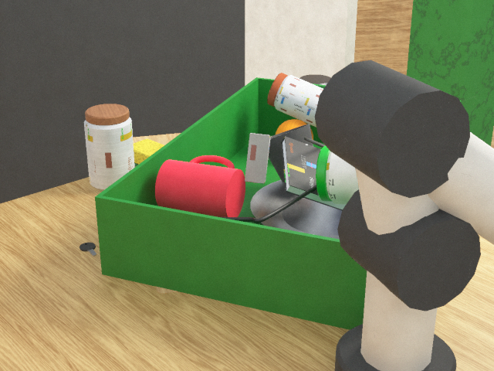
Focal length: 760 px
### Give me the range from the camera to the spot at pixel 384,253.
74 cm

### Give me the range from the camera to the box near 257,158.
112 cm

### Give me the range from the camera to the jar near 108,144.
127 cm

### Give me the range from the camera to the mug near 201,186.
109 cm

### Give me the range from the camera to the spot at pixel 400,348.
79 cm

